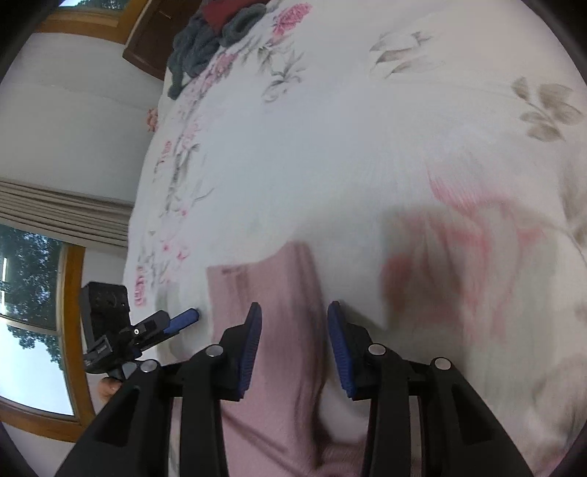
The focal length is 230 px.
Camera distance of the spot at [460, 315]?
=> Its depth is about 74 millimeters.
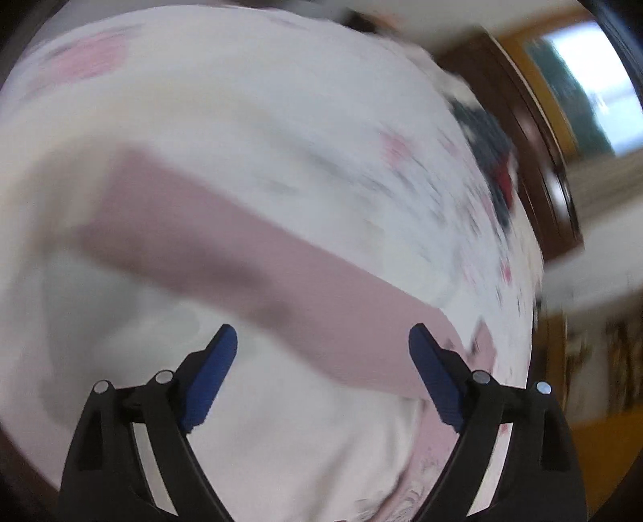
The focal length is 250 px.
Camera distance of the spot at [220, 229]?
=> Its depth is about 180 millimeters.
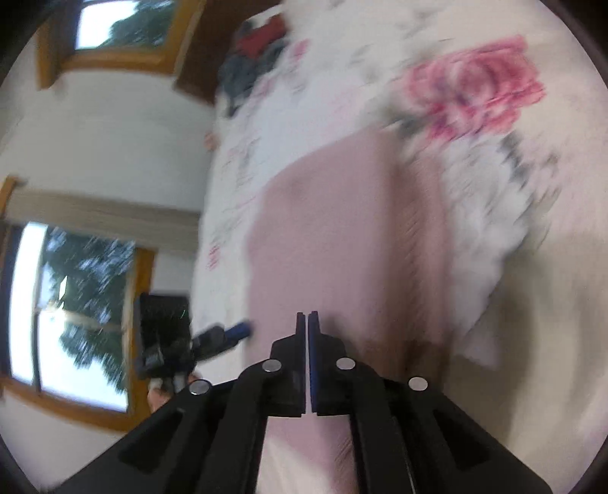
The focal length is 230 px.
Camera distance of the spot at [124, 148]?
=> Its depth is about 1326 millimeters.
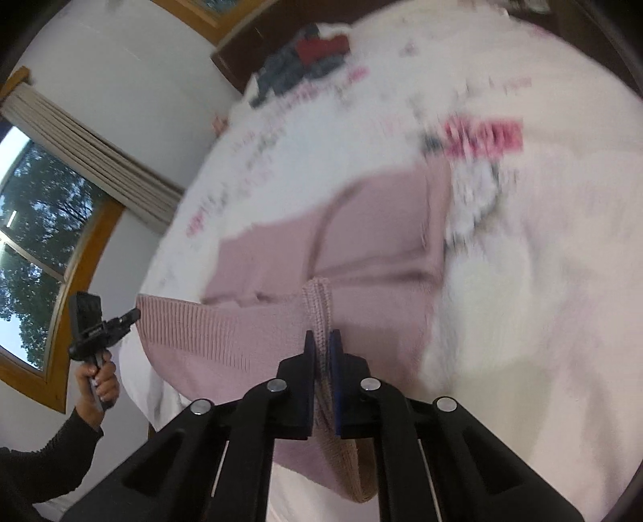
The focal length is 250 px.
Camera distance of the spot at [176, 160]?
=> Its depth is about 1473 millimeters.
